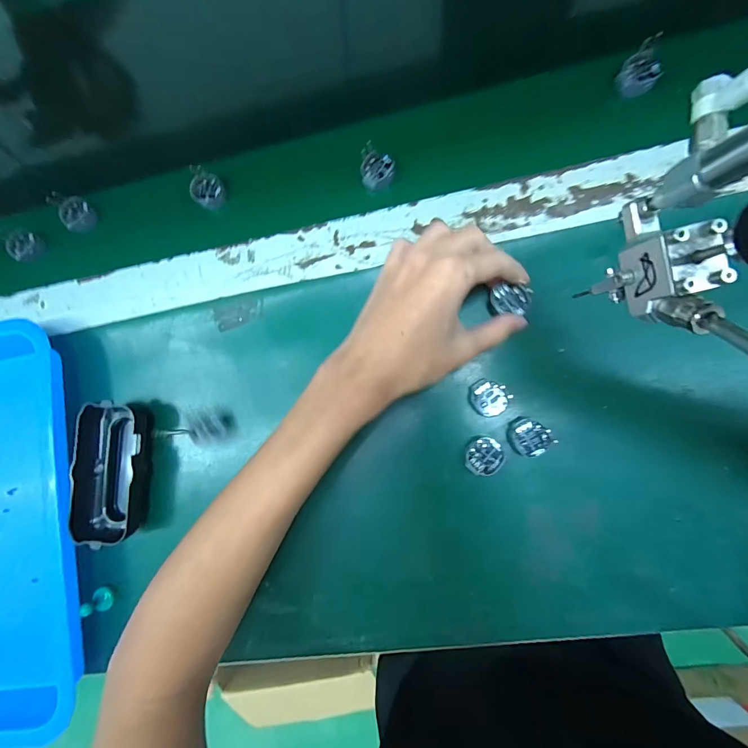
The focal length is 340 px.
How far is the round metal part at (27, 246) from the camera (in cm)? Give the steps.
Opposite edges: (4, 246), (45, 246)
Physical span ~ 4.0 cm
Span in pixels = 45 - 4 = 41 px
Distance from the camera = focal length * physical span / span in pixels = 340 * 4.0 / 41 = 33.2 cm
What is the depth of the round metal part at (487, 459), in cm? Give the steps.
Opposite edges: (464, 456), (505, 456)
Physical span ~ 3.0 cm
Span in pixels = 505 - 464 = 41 px
Distance from the camera = focal length * physical span / span in pixels = 340 * 3.0 / 41 = 24.9 cm
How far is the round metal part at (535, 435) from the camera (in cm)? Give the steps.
Opposite edges: (507, 439), (557, 439)
Physical span ~ 3.7 cm
Span in pixels = 557 - 507 = 50 px
Distance from the camera = focal length * physical span / span in pixels = 340 * 3.7 / 50 = 25.2 cm
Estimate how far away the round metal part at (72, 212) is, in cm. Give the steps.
Opposite edges: (53, 191), (92, 229)
Physical span ~ 5.2 cm
Span in pixels = sqrt((92 - 53)**2 + (229 - 191)**2) = 54 px
Distance from the camera = focal length * physical span / span in pixels = 340 * 5.2 / 54 = 32.7 cm
